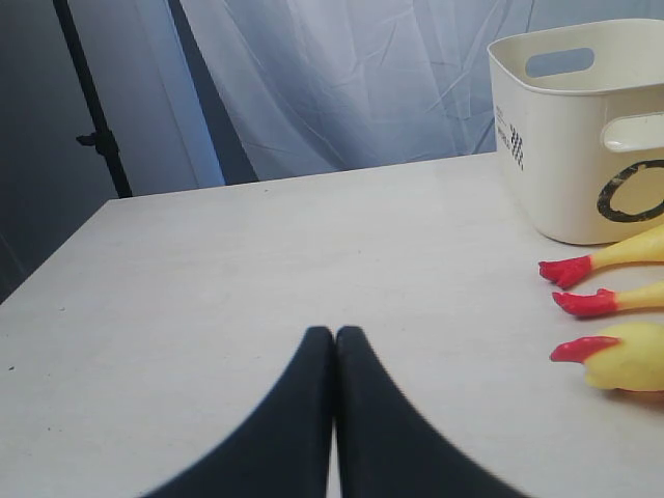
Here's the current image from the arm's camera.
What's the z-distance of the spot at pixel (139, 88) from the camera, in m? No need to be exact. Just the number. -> 1.05
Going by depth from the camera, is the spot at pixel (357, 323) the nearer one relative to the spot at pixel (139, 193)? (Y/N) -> Y
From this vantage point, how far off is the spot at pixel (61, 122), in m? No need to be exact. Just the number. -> 1.05
